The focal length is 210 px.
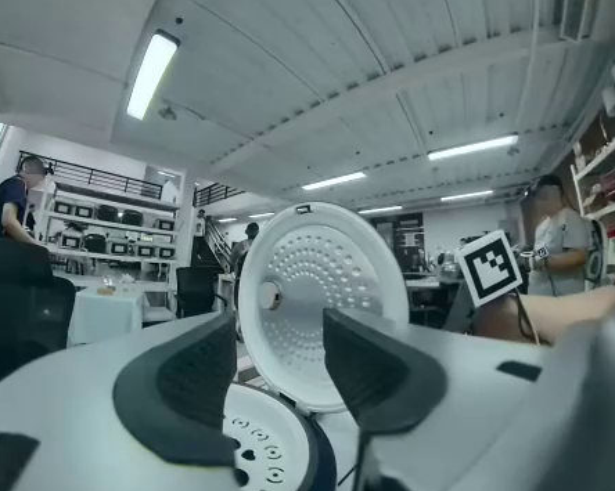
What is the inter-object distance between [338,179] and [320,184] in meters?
0.352

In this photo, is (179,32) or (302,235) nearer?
(302,235)

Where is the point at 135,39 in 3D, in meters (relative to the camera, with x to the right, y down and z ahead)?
(-1.226, -1.457, 0.741)

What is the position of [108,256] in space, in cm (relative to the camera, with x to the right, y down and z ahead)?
(-252.4, 24.4, 202.1)

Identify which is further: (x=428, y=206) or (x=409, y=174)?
(x=428, y=206)

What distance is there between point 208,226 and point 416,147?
5.686 m

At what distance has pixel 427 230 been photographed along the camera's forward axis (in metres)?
5.190

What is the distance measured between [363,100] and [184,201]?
3.046m

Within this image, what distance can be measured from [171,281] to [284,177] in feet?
9.595

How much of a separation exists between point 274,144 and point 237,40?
1453 mm

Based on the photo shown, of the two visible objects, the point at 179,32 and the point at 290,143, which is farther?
the point at 290,143

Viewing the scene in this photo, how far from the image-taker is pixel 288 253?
30.0cm

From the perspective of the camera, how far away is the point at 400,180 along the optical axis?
419.9cm

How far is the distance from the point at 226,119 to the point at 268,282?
8.723ft

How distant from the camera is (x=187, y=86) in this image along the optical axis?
1.540 metres

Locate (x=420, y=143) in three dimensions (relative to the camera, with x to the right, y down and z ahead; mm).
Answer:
(1721, -1460, 2714)

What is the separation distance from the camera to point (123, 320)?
1.512 m

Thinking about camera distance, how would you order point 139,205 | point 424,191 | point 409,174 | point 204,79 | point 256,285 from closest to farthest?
point 256,285
point 204,79
point 139,205
point 409,174
point 424,191

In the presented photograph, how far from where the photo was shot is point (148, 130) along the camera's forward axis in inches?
86.07

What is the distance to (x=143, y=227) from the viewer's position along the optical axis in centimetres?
234.6

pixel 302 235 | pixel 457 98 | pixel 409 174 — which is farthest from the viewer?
pixel 409 174

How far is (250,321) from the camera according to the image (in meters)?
0.334

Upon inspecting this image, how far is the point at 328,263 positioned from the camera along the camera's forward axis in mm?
258
